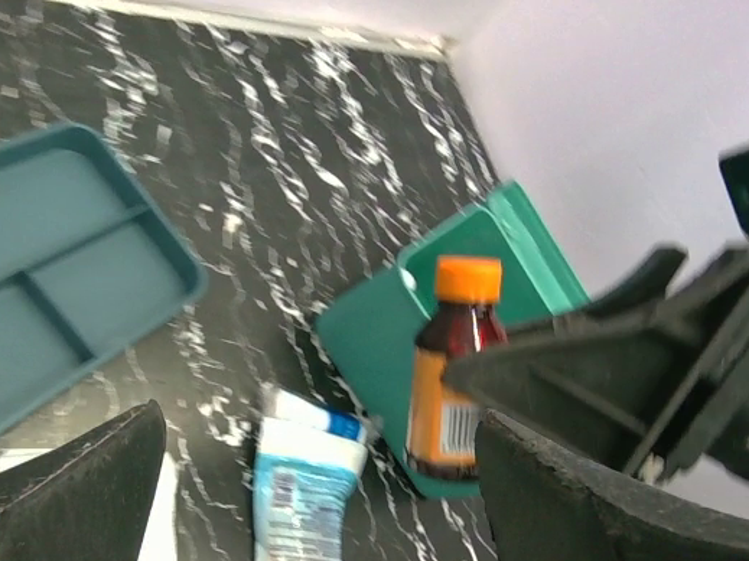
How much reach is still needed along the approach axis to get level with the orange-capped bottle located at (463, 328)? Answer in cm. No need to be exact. 8 centimeters.
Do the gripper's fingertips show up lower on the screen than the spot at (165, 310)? Yes.
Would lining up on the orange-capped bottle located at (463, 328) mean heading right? Yes.
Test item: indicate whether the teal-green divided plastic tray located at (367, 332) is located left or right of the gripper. Right.
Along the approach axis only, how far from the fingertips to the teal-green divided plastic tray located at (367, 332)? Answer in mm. 225 millimeters.
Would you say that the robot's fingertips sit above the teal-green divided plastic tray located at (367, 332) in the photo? No.
